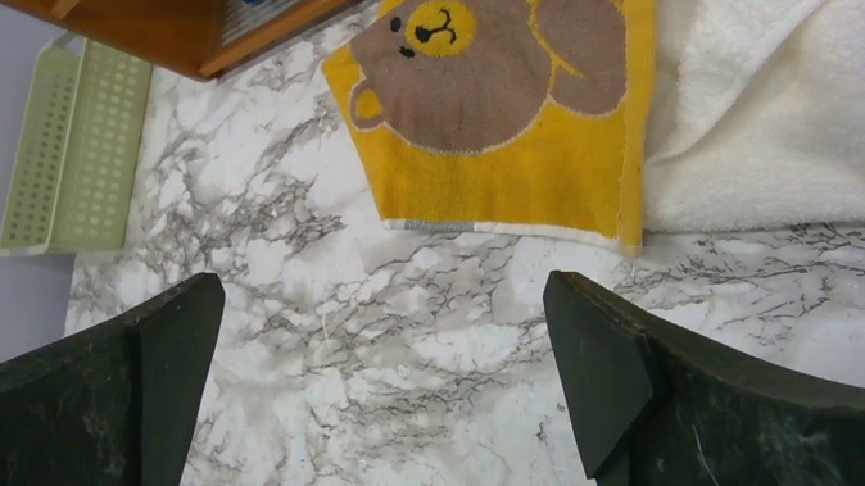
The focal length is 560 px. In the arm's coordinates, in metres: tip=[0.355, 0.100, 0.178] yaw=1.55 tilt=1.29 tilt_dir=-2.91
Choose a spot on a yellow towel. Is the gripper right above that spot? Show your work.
Yellow towel: at (490, 83)
Spot straight below the gripper: (619, 331)
Error right in the picture ≈ -0.044 m
Error up in the picture ≈ 0.140 m
Picture right, in the arm's axes = (cos(yaw), sin(yaw)) = (cos(1.55), sin(1.55)) = (0.021, 1.000)
Picture up, in the arm's axes = (-sin(yaw), cos(yaw)) = (-1.000, 0.021)
Move = error right * picture right + error up * picture up = -0.044 * (0.021, 1.000) + 0.140 * (-1.000, 0.021) = (-0.141, -0.041) m
Goal = tip + move = (0.355, 0.100) + (-0.141, -0.041) = (0.214, 0.059) m
Distance to move = sqrt((-0.141)^2 + (-0.041)^2) = 0.147 m
Lined up (within 0.02 m)? 0.147 >= 0.02, so no
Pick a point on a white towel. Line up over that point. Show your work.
White towel: at (800, 125)
Spot straight below the gripper: (619, 331)
Error right in the picture ≈ 0.091 m
Error up in the picture ≈ 0.069 m
Picture right, in the arm's axes = (cos(yaw), sin(yaw)) = (cos(1.55), sin(1.55)) = (0.021, 1.000)
Picture up, in the arm's axes = (-sin(yaw), cos(yaw)) = (-1.000, 0.021)
Move = error right * picture right + error up * picture up = 0.091 * (0.021, 1.000) + 0.069 * (-1.000, 0.021) = (-0.067, 0.092) m
Goal = tip + move = (0.355, 0.100) + (-0.067, 0.092) = (0.288, 0.192) m
Distance to move = sqrt((-0.067)^2 + 0.092^2) = 0.114 m
Lined up to begin with (within 0.02 m)? 0.114 >= 0.02, so no
